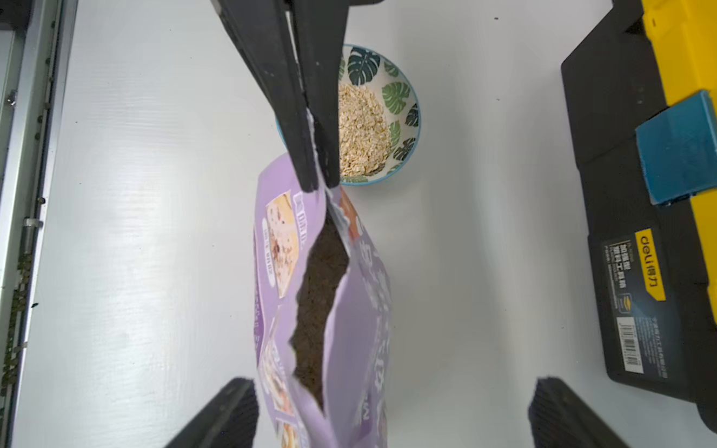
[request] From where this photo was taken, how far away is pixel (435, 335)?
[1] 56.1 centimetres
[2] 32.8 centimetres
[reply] 2
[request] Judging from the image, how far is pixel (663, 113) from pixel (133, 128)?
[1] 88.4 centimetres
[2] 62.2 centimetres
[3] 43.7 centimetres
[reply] 3
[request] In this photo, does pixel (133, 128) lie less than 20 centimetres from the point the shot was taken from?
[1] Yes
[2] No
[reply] 2
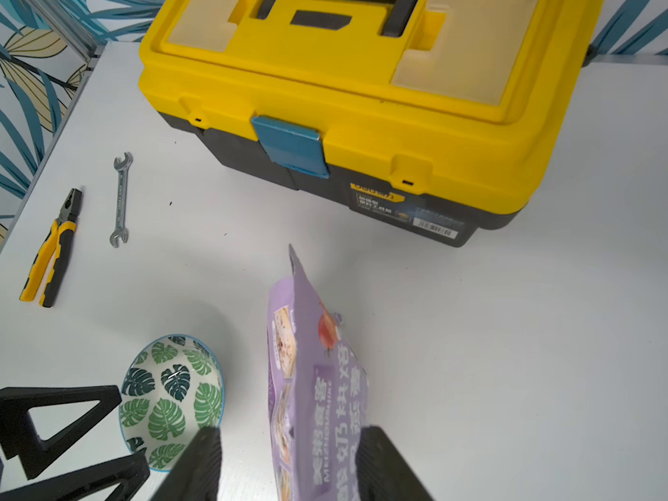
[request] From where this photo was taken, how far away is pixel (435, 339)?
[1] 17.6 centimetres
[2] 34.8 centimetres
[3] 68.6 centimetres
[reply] 2
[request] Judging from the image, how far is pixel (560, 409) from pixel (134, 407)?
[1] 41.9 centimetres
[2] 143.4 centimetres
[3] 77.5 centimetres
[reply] 1
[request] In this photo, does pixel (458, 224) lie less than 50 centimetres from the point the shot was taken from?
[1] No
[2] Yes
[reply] 2
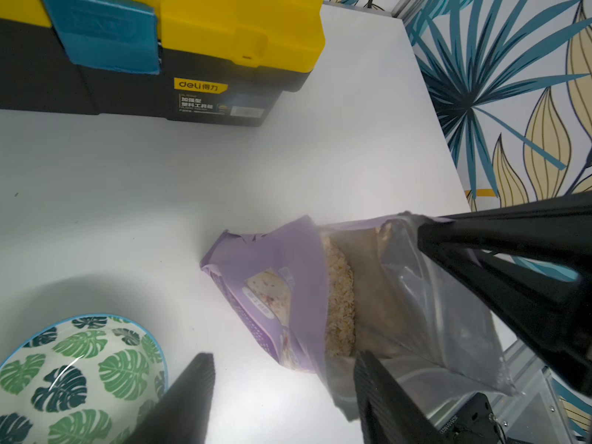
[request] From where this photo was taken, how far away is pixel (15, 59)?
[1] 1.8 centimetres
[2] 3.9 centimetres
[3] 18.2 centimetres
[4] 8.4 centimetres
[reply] 3
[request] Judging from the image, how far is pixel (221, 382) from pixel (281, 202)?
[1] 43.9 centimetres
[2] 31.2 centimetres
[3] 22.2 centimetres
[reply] 3
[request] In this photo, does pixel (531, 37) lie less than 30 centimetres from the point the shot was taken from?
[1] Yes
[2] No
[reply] 2
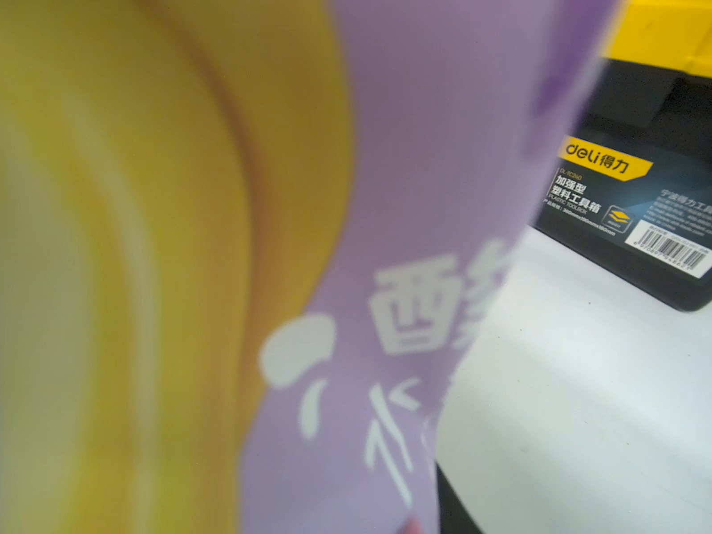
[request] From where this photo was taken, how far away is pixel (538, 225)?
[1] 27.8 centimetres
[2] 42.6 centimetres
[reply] 1
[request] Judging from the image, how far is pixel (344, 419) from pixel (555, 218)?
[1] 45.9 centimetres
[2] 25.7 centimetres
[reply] 2
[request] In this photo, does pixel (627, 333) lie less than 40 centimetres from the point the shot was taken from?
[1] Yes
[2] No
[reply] 1
